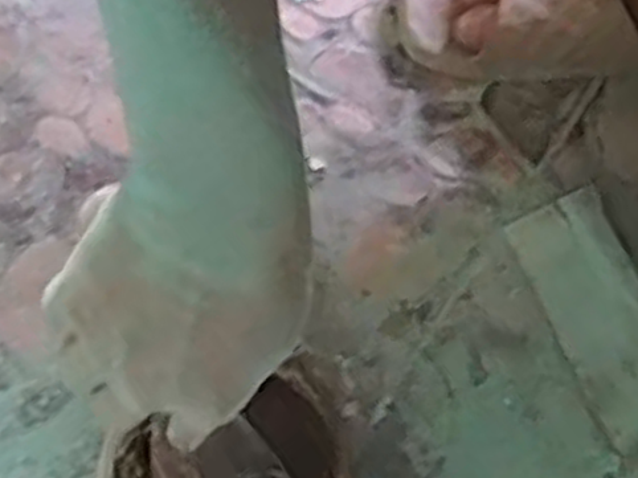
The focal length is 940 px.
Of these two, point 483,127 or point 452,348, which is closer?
point 452,348

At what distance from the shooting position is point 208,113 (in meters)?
0.283

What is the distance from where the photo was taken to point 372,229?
0.543 metres

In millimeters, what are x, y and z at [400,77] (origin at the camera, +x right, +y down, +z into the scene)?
(50, -100, 580)

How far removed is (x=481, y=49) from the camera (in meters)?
0.556

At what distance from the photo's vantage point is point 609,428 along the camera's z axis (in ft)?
1.616

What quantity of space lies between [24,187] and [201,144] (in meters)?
0.308

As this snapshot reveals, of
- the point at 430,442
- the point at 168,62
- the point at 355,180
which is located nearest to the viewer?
the point at 168,62

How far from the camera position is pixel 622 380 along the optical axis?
0.499 m

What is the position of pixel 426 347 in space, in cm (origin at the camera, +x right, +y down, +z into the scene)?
(5.9, 5.9, 51.4)

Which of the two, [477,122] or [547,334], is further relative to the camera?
[477,122]

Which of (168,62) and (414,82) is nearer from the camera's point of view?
(168,62)

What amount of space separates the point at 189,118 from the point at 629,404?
0.318 metres

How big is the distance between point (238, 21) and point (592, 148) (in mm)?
339

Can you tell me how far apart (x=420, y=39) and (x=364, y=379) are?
0.709 feet

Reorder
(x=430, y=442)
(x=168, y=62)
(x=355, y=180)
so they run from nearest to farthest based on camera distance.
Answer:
(x=168, y=62)
(x=430, y=442)
(x=355, y=180)

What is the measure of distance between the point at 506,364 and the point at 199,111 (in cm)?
28.4

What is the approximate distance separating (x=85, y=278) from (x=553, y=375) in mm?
282

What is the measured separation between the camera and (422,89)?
57.6 cm

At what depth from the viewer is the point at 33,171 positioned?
22.24 inches

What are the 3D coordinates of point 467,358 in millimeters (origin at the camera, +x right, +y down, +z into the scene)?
(81, 64, 510)

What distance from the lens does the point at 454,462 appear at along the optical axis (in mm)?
493

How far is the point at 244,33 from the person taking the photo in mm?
279
